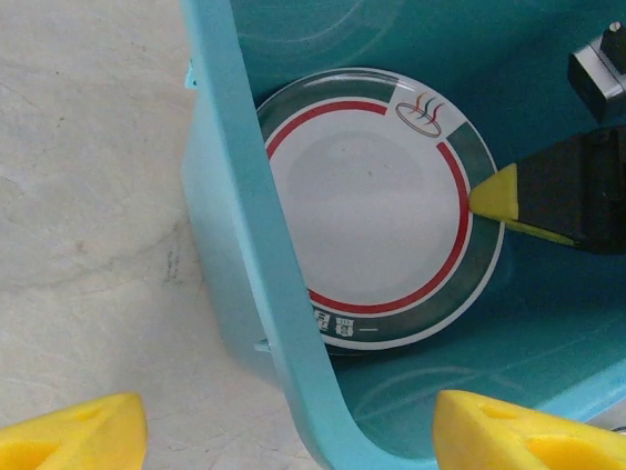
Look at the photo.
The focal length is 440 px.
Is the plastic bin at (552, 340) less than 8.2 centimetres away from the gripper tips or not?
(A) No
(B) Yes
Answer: (A)
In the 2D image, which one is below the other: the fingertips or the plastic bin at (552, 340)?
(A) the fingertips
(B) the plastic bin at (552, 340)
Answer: (A)
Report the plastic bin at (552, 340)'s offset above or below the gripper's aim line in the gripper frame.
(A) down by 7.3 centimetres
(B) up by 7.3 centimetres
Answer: (A)
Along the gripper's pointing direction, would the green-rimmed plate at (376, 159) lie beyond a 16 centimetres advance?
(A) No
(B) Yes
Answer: (B)
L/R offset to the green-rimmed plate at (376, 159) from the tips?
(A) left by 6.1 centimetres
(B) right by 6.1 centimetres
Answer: (B)
